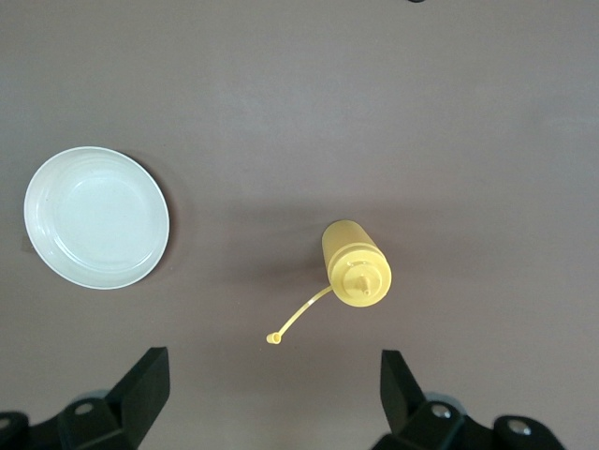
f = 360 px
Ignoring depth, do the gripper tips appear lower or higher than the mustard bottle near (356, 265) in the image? lower
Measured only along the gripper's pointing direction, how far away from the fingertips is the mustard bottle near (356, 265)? 19.2 cm
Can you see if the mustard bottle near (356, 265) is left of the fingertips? no
